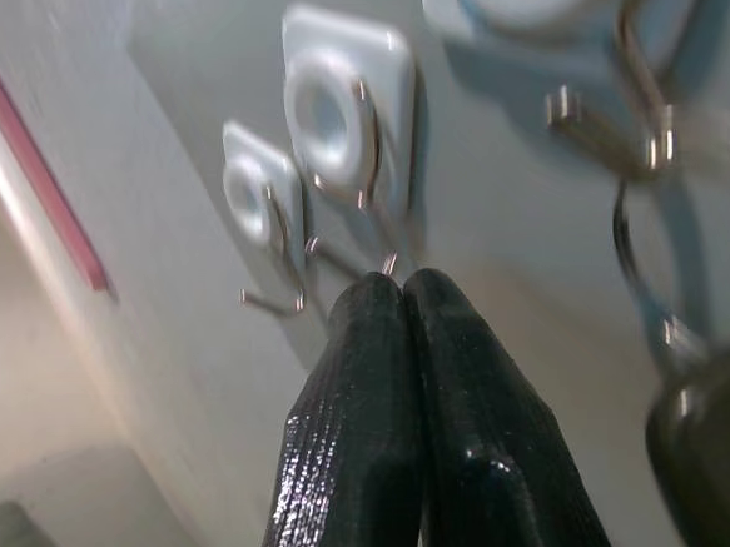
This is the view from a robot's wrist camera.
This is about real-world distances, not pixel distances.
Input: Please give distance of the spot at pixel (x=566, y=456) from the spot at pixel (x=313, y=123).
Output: about 9.1 cm
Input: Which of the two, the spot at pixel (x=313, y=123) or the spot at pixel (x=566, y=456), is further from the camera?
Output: the spot at pixel (x=313, y=123)
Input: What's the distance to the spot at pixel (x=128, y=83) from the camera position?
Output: about 23.2 cm
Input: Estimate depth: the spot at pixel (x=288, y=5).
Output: about 11.9 cm
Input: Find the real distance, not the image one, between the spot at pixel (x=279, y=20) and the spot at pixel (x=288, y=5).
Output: about 0.6 cm
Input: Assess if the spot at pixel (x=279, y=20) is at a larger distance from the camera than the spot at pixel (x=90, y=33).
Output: no
